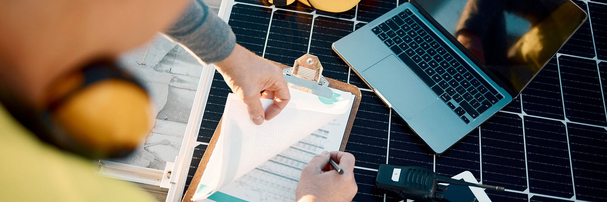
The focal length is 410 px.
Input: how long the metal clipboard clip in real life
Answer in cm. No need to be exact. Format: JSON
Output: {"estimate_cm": 10}
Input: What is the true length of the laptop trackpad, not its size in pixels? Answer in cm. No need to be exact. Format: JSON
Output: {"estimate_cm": 13}
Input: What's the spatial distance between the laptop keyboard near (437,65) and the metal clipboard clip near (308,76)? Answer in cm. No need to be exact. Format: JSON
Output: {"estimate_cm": 26}
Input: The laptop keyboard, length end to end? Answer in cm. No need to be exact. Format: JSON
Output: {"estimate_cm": 27}
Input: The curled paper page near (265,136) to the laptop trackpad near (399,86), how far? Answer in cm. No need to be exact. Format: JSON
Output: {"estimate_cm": 29}
